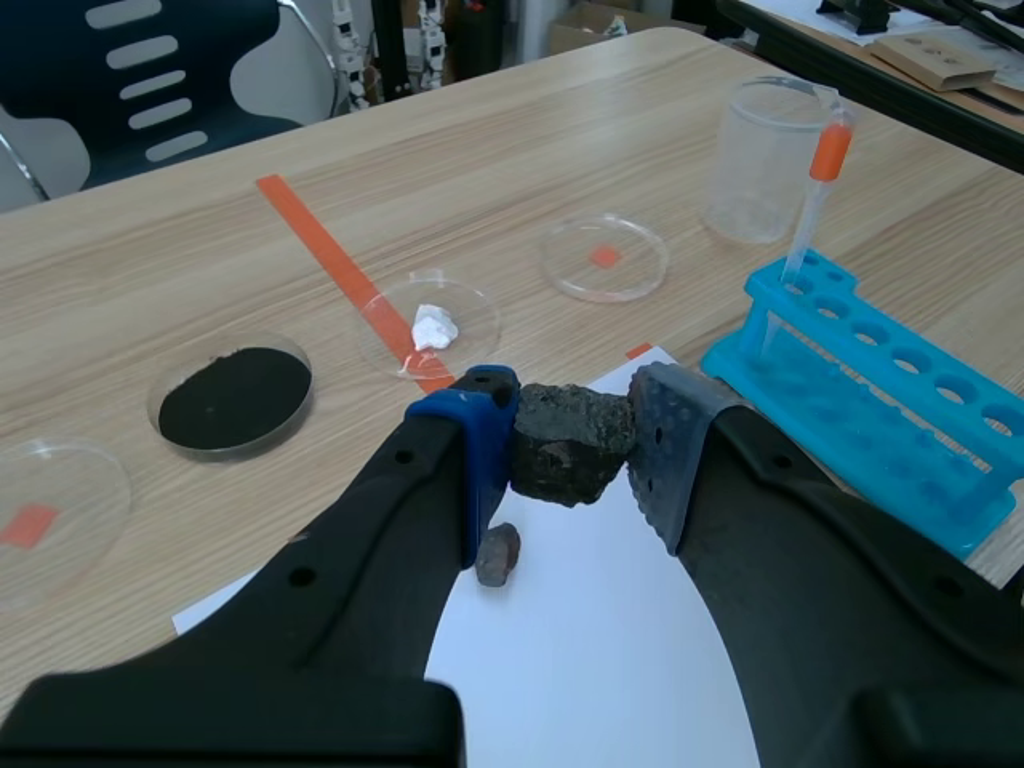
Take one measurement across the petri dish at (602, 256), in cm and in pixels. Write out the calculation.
Physical span ≈ 9.0 cm
Edges: (541, 258), (668, 258)
Span in pixels = 668 - 541 = 127 px
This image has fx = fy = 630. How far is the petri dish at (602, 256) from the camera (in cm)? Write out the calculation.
Depth = focal length × physical span / span in pixels = 630 × 9.0 / 127 = 44.6 cm
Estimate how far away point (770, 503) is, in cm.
9.7
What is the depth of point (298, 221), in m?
0.47
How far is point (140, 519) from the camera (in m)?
0.31
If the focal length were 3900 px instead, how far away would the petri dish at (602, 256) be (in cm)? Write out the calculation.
Depth = focal length × physical span / span in pixels = 3900 × 9.0 / 127 = 276.4 cm
